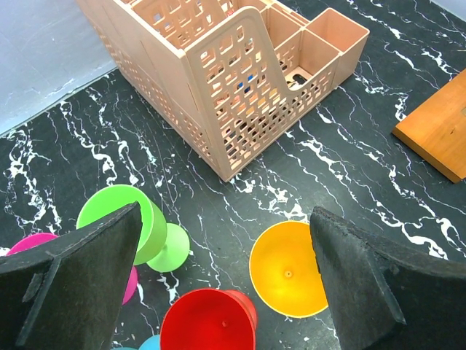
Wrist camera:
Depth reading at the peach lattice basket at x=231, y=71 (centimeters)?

Depth: 27.9 centimetres.

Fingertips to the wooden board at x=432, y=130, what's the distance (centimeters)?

Around 43.9 centimetres to the wooden board.

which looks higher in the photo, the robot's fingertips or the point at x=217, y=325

The robot's fingertips are higher in the photo.

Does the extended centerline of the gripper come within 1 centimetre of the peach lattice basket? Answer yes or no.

No

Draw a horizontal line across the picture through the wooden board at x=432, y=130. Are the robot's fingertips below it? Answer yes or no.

Yes.

